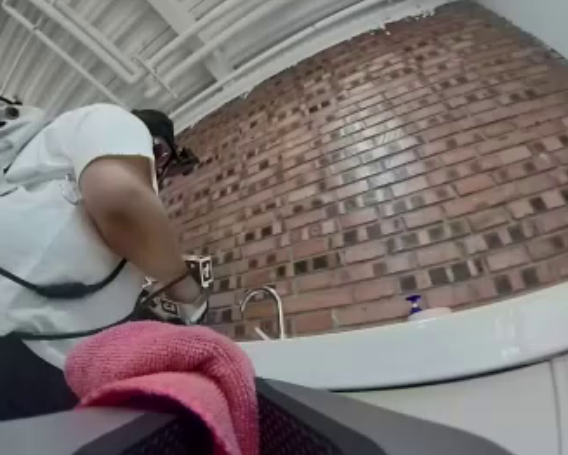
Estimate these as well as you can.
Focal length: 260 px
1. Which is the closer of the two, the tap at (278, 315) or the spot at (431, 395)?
The spot at (431, 395)
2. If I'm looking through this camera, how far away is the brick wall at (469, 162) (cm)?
Roughly 79.9 cm
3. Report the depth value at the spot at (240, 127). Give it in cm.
Roughly 157.0 cm
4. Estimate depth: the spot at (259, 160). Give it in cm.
Roughly 130.2 cm
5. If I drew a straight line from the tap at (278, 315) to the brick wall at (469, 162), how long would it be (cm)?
Roughly 81.5 cm
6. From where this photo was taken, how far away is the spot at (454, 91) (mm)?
Roughly 972 mm
